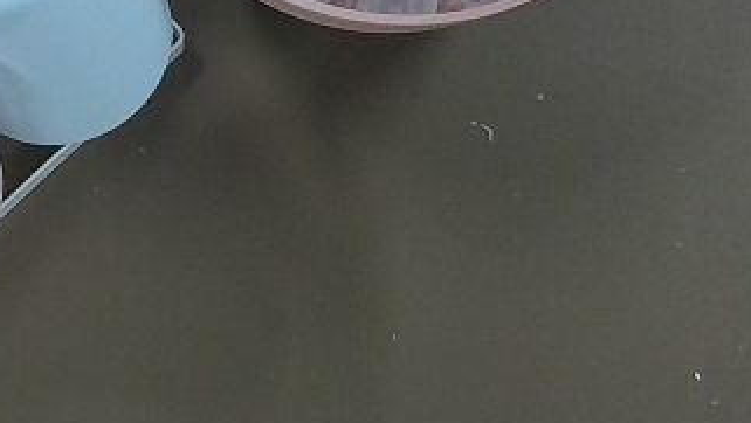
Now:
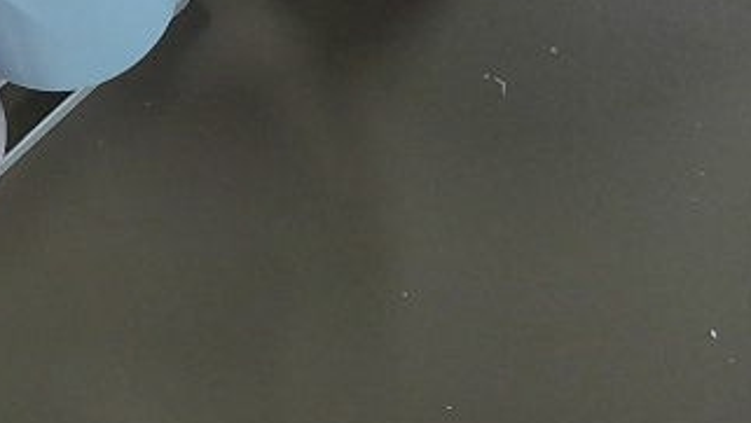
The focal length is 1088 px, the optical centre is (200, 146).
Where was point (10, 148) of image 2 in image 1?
[8, 195]
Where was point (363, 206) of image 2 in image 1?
[354, 251]
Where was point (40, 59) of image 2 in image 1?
[35, 116]
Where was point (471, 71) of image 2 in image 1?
[459, 117]
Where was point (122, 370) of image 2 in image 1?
[118, 412]
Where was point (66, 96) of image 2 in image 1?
[61, 147]
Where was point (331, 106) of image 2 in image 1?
[322, 152]
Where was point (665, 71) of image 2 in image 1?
[650, 117]
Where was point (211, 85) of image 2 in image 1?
[205, 131]
